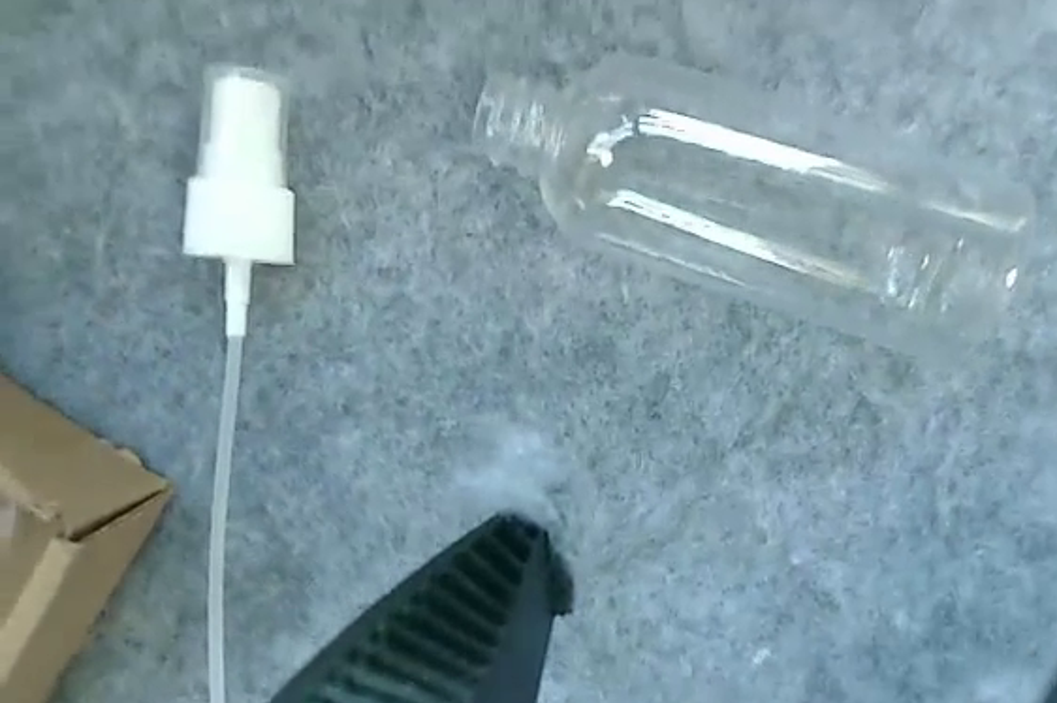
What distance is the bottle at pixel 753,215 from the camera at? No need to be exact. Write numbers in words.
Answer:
eight inches
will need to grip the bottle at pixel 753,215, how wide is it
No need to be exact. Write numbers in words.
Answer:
two inches
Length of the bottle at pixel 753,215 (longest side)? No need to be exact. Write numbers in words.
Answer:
five inches
